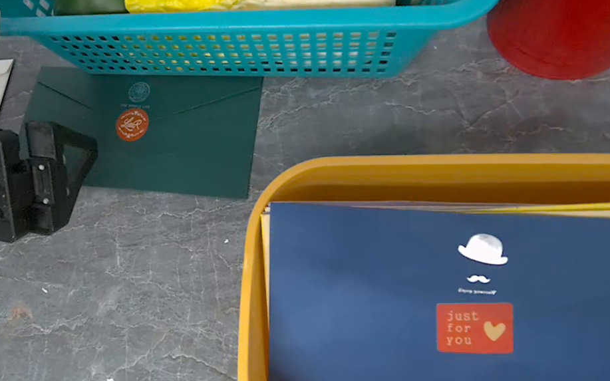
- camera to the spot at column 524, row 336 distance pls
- 26.8 centimeters
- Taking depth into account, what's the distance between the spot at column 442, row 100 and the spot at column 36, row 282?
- 34.2 centimeters
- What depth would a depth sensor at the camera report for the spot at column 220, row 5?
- 29.5 centimeters
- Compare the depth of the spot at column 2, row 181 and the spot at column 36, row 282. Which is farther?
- The spot at column 36, row 282
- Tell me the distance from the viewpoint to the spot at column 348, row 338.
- 27.2 centimeters
